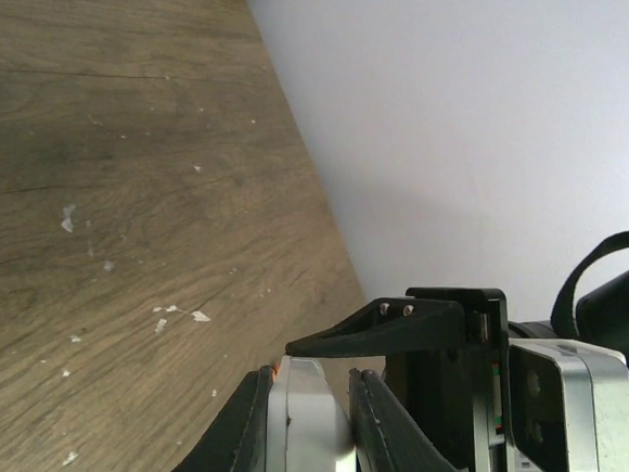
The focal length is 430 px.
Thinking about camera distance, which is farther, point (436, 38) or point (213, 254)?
point (436, 38)

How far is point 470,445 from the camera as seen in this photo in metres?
0.19

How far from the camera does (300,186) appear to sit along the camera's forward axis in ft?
2.27

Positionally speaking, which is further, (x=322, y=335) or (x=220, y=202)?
(x=220, y=202)

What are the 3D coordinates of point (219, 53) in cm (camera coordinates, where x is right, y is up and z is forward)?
(-13.2, 25.3, 58.9)

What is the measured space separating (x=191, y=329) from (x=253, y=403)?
0.34 meters

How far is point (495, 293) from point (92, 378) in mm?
268

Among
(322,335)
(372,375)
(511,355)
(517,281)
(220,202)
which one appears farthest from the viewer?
(517,281)

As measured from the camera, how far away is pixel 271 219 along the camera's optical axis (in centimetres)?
57.7

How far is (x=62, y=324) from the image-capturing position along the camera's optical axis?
0.936 feet

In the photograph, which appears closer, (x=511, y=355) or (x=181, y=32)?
(x=511, y=355)

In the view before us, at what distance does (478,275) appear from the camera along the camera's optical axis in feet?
2.51

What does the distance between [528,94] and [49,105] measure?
2.122 ft

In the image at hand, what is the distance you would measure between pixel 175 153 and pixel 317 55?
42.3cm

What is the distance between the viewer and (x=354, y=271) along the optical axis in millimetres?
787

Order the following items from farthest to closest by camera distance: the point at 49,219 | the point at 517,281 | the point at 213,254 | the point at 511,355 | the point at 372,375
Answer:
the point at 517,281 > the point at 213,254 > the point at 49,219 > the point at 511,355 > the point at 372,375

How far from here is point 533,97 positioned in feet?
2.17

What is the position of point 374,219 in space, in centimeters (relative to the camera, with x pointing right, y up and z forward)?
(11.3, 3.0, 80.3)

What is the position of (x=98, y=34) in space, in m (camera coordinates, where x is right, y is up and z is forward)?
(-0.204, 0.190, 0.396)

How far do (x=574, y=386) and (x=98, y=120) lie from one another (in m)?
0.39

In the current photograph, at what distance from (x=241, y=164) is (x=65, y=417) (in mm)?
358

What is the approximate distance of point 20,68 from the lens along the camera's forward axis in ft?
1.03

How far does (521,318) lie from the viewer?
2.468 ft
